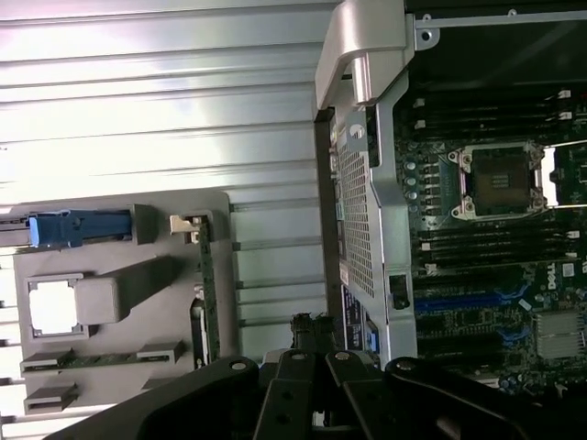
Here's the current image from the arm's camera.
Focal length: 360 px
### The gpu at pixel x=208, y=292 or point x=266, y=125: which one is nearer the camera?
The gpu at pixel x=208, y=292

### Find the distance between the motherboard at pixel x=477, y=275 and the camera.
About 357mm

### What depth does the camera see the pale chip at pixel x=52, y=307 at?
About 344mm

